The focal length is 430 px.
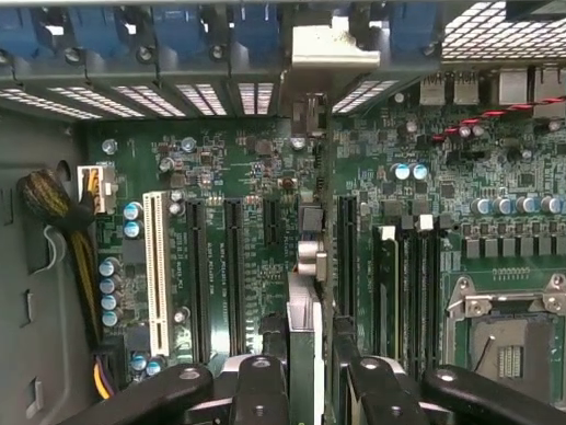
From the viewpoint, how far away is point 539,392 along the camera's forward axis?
25.3cm

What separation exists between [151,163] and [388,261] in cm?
13.8

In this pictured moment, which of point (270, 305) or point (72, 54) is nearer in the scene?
point (72, 54)

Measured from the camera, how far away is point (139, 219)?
228 mm

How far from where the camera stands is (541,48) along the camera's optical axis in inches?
7.09

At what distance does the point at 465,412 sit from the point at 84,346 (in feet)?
0.663

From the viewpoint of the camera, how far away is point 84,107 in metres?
0.174

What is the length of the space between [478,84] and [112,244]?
0.211 metres

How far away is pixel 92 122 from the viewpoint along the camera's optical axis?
0.736 feet

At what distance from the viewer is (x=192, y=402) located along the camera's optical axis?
3.73 inches

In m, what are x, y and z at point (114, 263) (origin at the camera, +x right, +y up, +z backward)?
(-0.090, -0.027, -0.229)

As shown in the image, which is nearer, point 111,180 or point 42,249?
point 42,249

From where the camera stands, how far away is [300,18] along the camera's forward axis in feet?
0.370

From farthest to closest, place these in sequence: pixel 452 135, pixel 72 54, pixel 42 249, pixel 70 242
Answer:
pixel 452 135 > pixel 70 242 > pixel 42 249 > pixel 72 54

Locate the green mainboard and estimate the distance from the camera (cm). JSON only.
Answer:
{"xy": [499, 167], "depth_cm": 24.0}

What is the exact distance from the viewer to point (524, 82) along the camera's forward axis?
0.207 meters

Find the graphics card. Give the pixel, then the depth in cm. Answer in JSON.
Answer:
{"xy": [302, 371], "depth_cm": 12.9}

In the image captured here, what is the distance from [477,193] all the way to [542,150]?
4.4 cm

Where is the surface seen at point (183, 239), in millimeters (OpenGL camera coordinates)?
(-54, -14, -232)
